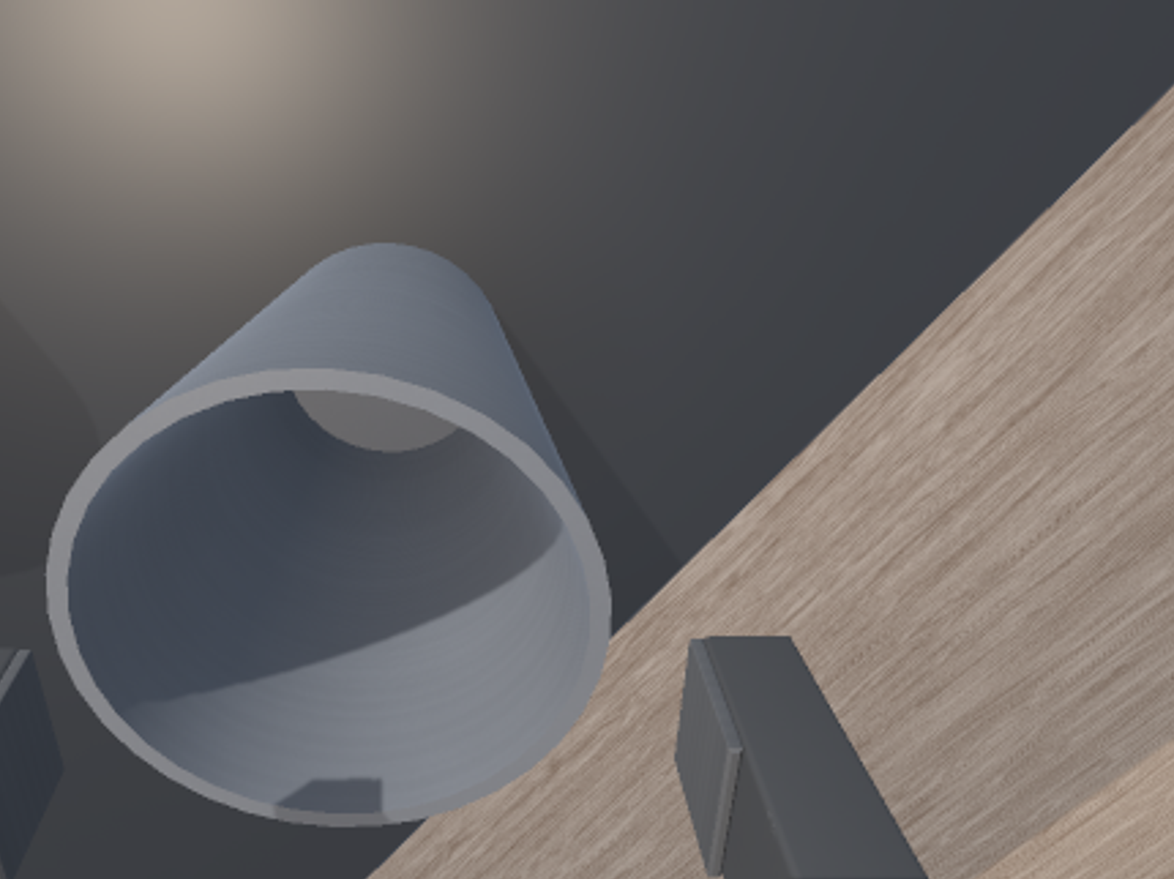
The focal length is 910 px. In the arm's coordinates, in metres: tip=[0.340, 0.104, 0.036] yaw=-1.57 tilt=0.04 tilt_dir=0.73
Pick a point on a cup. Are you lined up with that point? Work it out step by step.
Cup: at (337, 558)
Going straight down, the gripper lands at: (422, 315)
Error right in the image ≈ -0.017 m
Error up in the image ≈ -0.041 m
Image right, in the arm's axes = (cos(yaw), sin(yaw)) = (cos(-1.57), sin(-1.57)) = (0.001, -1.000)
Image up, in the arm's axes = (-sin(yaw), cos(yaw)) = (1.000, 0.001)
Move = error right * image right + error up * image up = -0.017 * (0.001, -1.000) + (-0.041) * (1.000, 0.001) = (-0.041, 0.017) m
Goal = tip + move = (0.340, 0.104) + (-0.041, 0.017) = (0.299, 0.121) m
Length of the move = sqrt((-0.041)^2 + 0.017^2) = 0.044 m
Lined up (within 0.02 m)? 0.044 >= 0.02, so no
